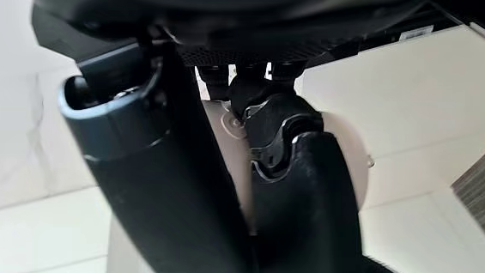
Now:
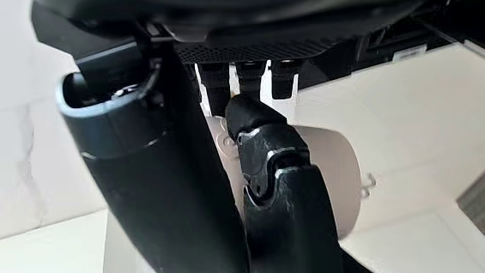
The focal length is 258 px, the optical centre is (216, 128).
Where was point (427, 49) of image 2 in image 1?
[434, 30]
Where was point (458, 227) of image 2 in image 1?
[451, 211]
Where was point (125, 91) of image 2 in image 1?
on the gripper
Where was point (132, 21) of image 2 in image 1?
on the gripper
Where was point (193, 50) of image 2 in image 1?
on the gripper
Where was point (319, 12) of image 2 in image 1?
on the gripper
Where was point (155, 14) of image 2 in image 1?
on the gripper
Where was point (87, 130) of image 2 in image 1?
on the gripper
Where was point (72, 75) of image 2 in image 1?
on the gripper
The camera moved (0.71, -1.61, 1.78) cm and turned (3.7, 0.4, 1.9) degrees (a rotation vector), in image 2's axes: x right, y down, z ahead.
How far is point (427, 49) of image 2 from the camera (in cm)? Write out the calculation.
Match in image 1: (434, 30)
Lens distortion: small
Without the rotation = (434, 30) rotated by (-3.7, -0.4, -1.9) degrees = (423, 42)
Disparity in y = 42 - 49 = -7 px, too small to triangulate
Estimated depth ≈ 44.0 cm
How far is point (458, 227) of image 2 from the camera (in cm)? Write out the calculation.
Match in image 1: (451, 211)
Lens distortion: small
Without the rotation = (451, 211) rotated by (-3.7, -0.4, -1.9) degrees = (456, 221)
Disparity in y = 221 - 227 = -6 px, too small to triangulate
Estimated depth ≈ 87.8 cm
